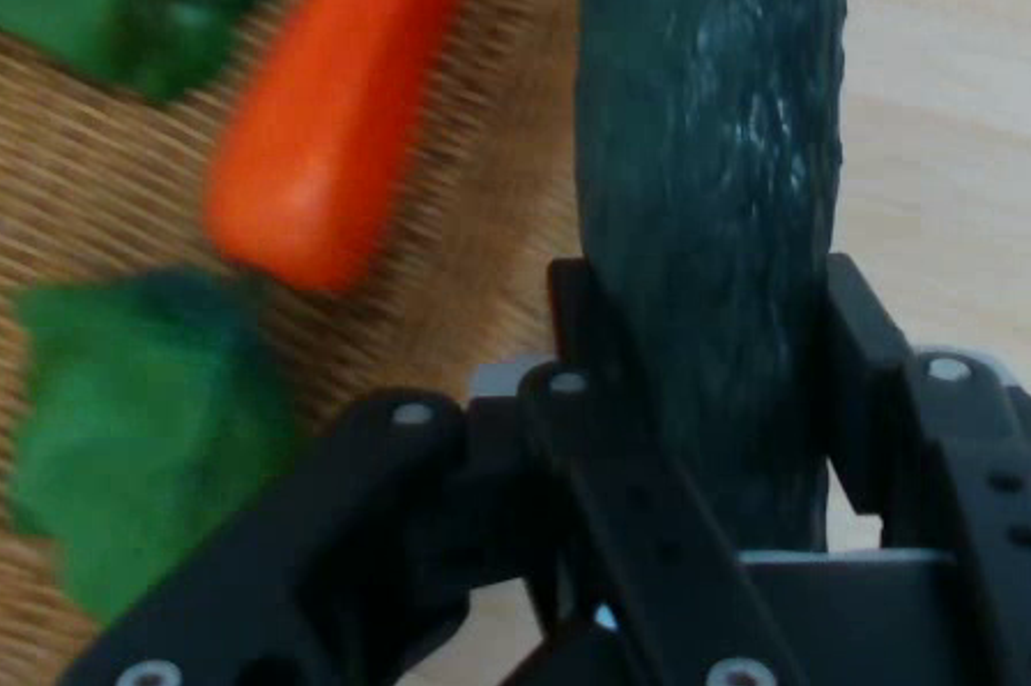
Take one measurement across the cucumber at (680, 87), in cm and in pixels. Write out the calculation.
Real size ≈ 3.3 cm
Endpoints: (579, 89), (841, 84)
Size in the image = sqrt((841 - 579)^2 + (89 - 84)^2) = 262 px
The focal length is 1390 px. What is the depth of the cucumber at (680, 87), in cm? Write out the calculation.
Distance = focal length * real size / size in the image = 1390 * 3.3 / 262 = 17.5 cm
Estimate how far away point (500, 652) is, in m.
0.34
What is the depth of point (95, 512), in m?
0.32
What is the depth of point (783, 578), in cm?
11.7
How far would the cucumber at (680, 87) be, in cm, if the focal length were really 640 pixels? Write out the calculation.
Distance = focal length * real size / size in the image = 640 * 3.3 / 262 = 8.1 cm
